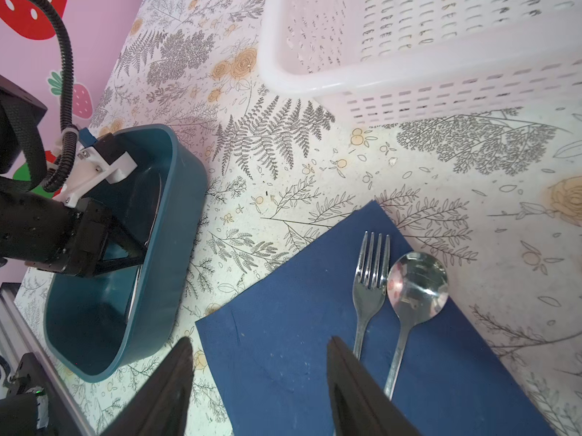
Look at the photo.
Question: If the camera-carrying gripper advances 13 centimetres, do the fingertips travel past the point even with the spoon @ <419, 282>? (yes/no)
Answer: yes

Question: Need to move the gripper away from the fork @ <369, 291> — which way sideways should it go?
Answer: left

Question: Taking the napkin @ <273, 340> as the fixed target, in which direction, right or left, must the spoon @ <419, 282> travel within the frame?
Answer: left

Question: Say the robot moves its gripper 10 centimetres forward in the direction it's pointing. Would the fingertips end up past where they'd be level with the fork @ <369, 291>? (yes/no)
Answer: yes

